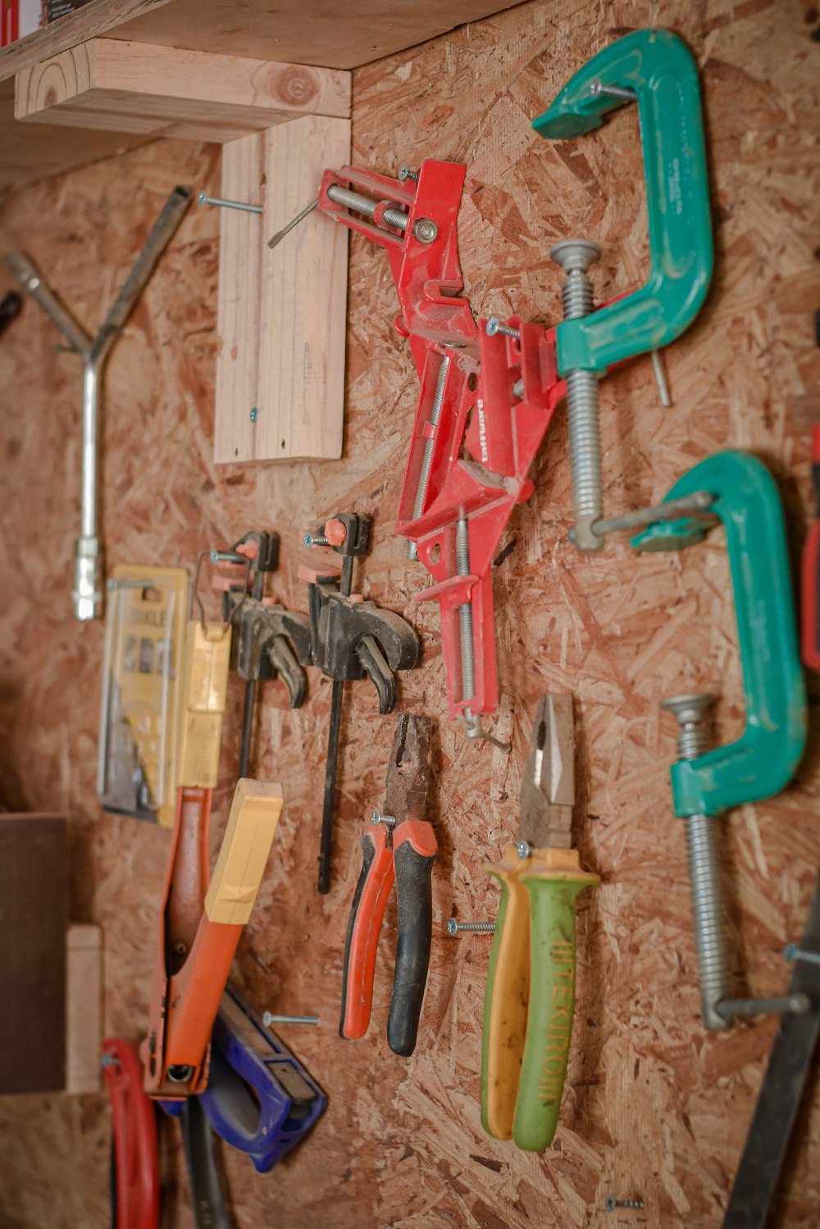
From the camera, how far is the orange handled tool at pixel <189, 887>? (Unit: cm) Round it. Just the number. -> 92
Let me know the depth of the pliers with green handle at pixel <534, 946>. (Unit: cm) Round it. Just the number. -> 72
depth from camera for the green c-clamp at pixel <755, 636>
(Unit: cm) Round it. Just the number. -> 68
If I'm looking through this camera, how far away is the red painted metal clamp at pixel <456, 410>? (Unit: cm) Round it. Just the number. -> 80
For this image, is the wooden plank on wall at pixel <302, 297> less than 180 cm away from the camera? -> yes
Find the distance between the spot at <563, 165> and the camera. (Unit: cm) Round it. Just the number. -> 77
Judging by depth only, is the spot at <28, 731> nearer to the viewer than the spot at <480, 797>? -> no
How far away does the spot at <520, 1007> sit from the point where this was shot? (Unit: cm) Round it. Just the number. -> 73
